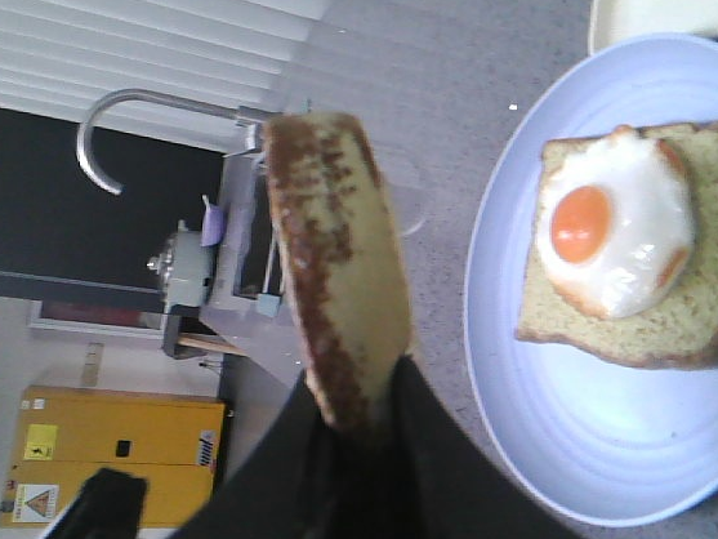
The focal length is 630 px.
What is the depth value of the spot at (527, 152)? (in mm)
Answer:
374
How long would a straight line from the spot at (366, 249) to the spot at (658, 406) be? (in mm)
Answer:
250
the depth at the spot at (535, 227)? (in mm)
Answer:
344
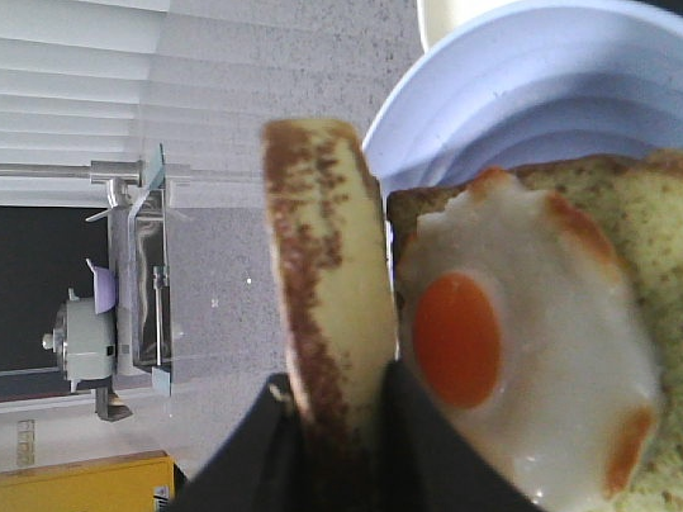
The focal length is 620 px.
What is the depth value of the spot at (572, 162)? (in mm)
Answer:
154
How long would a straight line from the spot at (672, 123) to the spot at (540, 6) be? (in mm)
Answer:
42
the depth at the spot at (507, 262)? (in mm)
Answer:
161
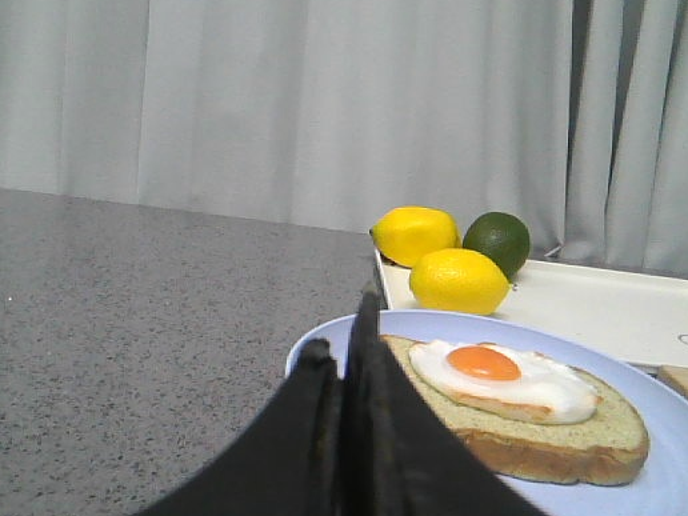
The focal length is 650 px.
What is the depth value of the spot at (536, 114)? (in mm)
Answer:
769
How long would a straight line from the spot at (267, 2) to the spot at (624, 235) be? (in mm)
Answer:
516
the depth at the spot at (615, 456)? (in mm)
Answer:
317
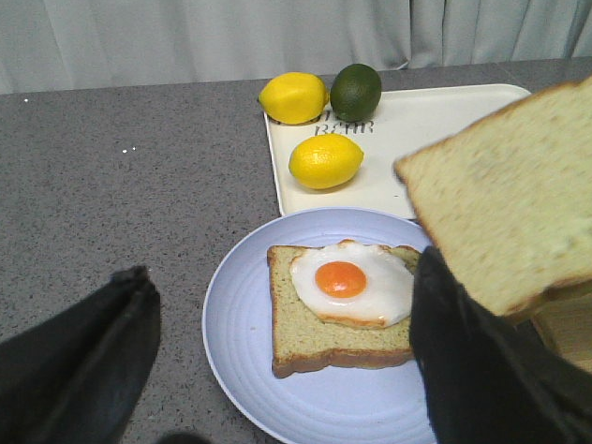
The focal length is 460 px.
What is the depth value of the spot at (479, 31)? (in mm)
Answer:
720
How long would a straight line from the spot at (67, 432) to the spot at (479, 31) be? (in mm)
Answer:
798
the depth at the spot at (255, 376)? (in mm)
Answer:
339
